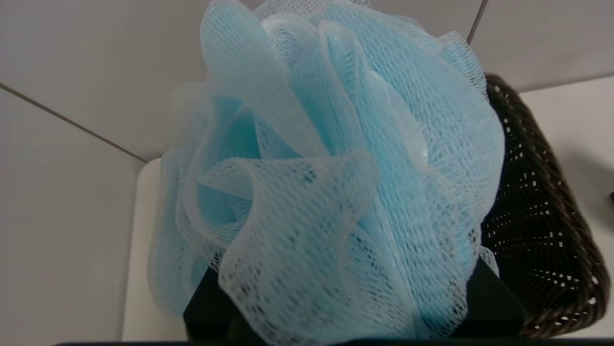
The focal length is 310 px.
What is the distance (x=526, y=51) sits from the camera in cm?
29.0

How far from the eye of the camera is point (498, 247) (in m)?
0.279

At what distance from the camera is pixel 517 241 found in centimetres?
25.5

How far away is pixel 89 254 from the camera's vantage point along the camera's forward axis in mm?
333

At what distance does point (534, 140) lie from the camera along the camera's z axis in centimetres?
23.2

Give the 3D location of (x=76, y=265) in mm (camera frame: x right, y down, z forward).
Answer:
(-235, 98, 316)

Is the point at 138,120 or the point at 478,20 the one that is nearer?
the point at 478,20

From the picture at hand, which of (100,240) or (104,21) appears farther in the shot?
(100,240)

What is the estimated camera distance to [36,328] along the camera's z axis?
27.3 cm

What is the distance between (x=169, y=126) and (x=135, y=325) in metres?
0.233

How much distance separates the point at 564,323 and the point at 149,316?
38.7 centimetres

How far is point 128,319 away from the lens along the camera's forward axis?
35.9 centimetres

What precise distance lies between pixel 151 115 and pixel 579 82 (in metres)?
0.478

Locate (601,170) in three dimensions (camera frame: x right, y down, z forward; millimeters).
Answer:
(300, 0, 309)

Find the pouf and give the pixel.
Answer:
(336, 182)

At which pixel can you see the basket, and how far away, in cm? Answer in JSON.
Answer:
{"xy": [542, 230], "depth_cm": 23.0}

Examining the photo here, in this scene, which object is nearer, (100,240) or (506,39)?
(506,39)

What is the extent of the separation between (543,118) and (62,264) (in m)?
0.527

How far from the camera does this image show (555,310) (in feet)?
0.657
